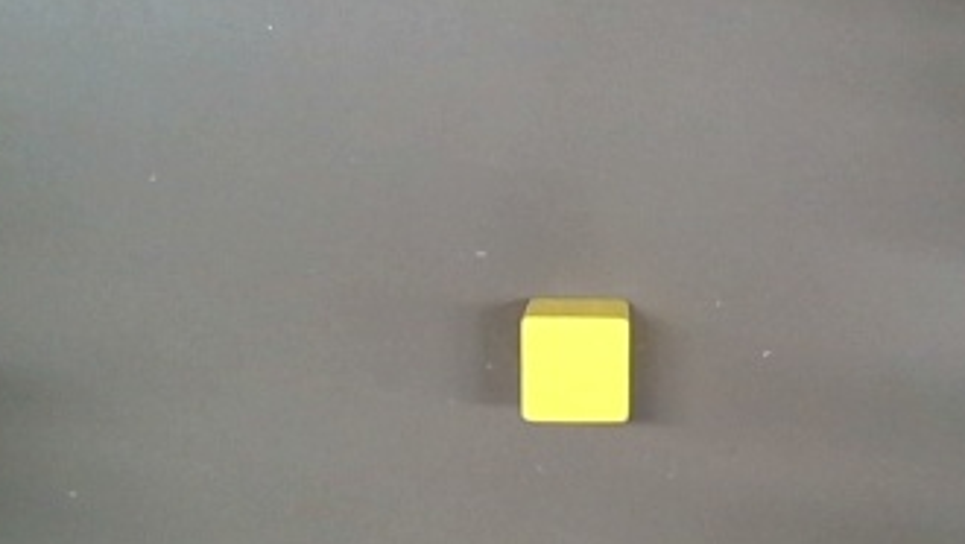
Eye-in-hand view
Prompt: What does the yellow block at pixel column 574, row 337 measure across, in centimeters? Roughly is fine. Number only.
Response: 5

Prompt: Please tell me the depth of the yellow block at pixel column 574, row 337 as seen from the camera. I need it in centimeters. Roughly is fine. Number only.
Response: 52

